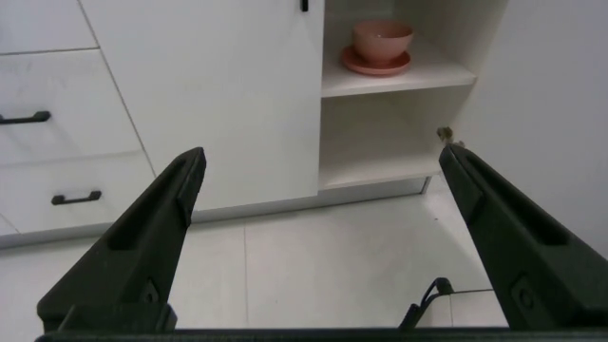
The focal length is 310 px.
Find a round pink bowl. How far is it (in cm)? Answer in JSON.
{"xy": [376, 47], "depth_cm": 71.6}
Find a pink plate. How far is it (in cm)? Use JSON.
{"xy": [355, 63], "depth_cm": 73.7}
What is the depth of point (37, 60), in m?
0.530
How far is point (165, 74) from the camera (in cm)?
57.7
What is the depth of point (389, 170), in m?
0.910
